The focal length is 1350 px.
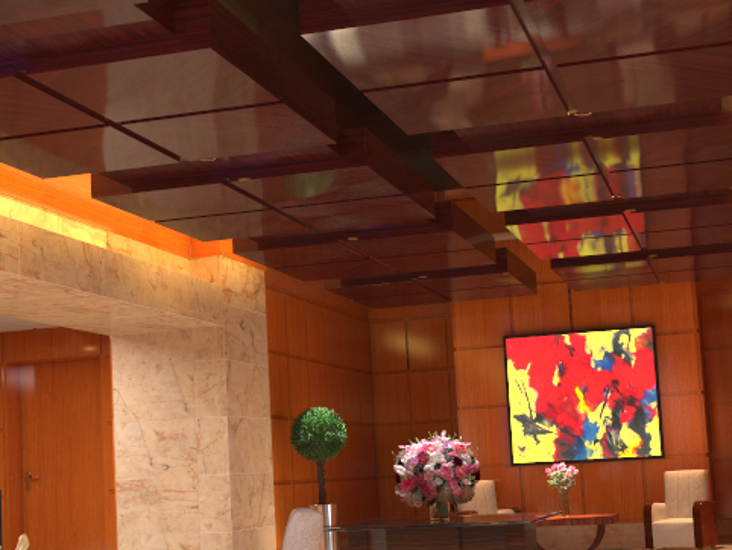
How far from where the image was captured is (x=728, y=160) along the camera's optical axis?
10.0m

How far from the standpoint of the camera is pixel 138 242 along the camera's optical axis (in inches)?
518

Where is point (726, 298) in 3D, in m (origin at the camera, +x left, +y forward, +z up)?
(-5.22, 19.47, -0.34)

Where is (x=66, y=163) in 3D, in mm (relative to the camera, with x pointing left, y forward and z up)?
(2013, 9069, 747)

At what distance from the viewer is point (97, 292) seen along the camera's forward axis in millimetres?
11431

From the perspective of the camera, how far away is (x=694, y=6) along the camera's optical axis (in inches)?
260

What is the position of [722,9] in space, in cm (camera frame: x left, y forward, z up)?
(-175, 668, 130)

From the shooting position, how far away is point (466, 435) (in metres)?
18.0

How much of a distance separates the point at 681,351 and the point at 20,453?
8.46 metres

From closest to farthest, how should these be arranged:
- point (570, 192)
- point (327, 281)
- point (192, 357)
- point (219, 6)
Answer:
point (219, 6) < point (570, 192) < point (192, 357) < point (327, 281)

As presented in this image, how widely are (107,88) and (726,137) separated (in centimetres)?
433

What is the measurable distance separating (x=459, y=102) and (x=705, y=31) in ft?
5.36

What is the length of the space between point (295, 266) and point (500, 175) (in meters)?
4.24

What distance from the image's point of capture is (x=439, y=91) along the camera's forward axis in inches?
309

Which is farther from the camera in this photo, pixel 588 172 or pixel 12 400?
pixel 12 400

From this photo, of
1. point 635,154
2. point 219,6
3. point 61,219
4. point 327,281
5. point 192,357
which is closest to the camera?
point 219,6

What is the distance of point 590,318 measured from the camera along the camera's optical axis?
1779 cm

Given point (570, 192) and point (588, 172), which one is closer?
point (588, 172)

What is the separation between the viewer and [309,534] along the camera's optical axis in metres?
5.66

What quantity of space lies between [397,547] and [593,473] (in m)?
8.64

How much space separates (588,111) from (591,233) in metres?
4.50

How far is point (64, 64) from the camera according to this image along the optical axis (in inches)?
278

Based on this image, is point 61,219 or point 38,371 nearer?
point 61,219
